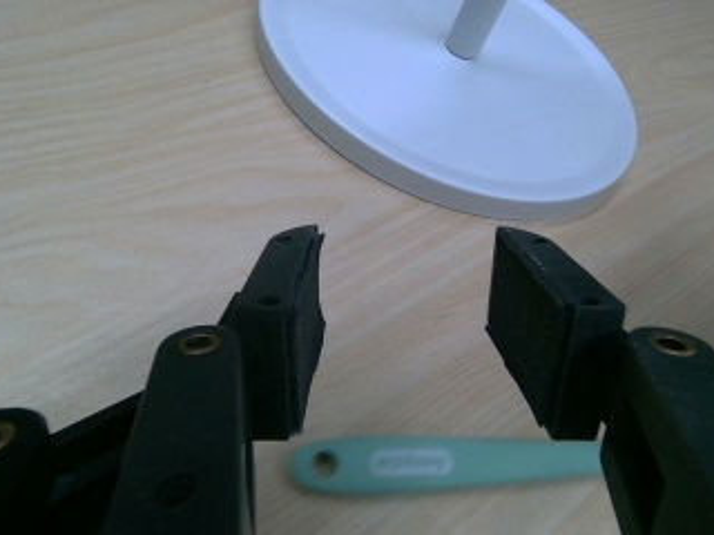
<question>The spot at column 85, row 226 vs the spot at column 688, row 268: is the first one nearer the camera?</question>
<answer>yes</answer>
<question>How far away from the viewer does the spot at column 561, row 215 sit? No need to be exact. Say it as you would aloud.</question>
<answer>eight inches</answer>
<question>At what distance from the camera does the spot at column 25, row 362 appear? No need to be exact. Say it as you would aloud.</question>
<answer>five inches</answer>
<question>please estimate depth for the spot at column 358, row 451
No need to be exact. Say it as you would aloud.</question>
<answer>five inches</answer>
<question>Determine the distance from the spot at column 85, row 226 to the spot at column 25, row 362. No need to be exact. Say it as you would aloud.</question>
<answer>two inches</answer>
